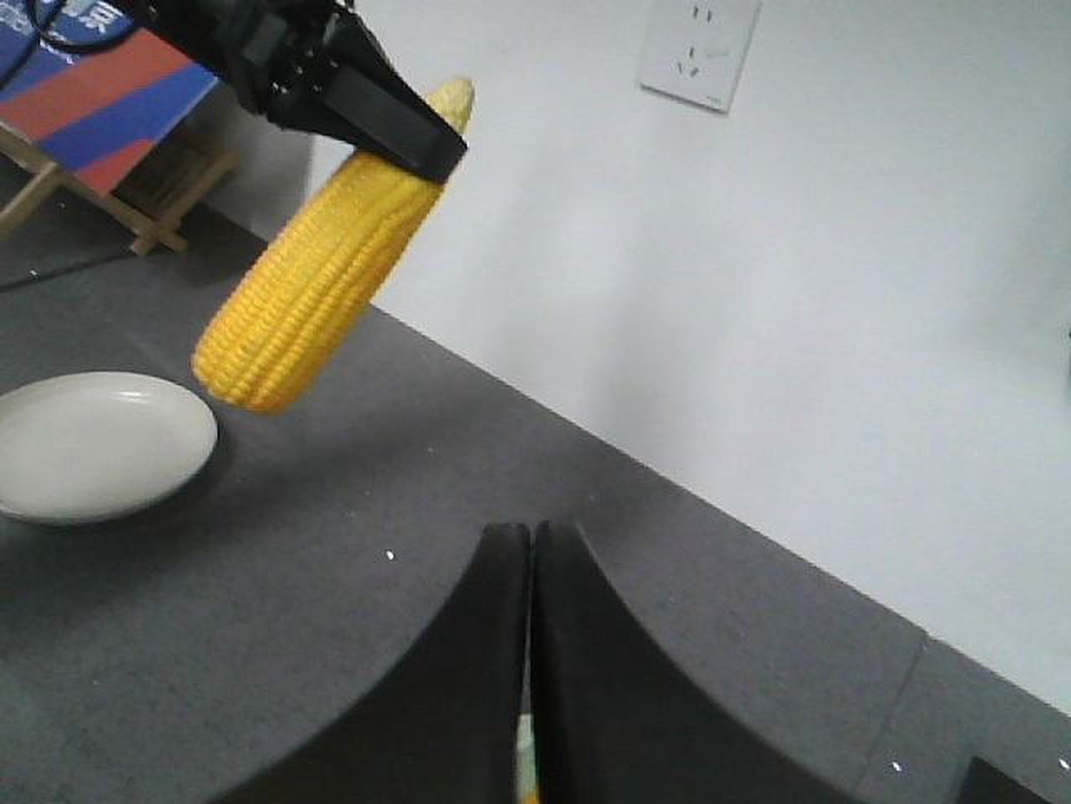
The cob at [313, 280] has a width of 0.047 meters.
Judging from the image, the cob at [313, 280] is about 0.125 meters long.
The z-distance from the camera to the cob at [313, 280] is 0.355 meters.
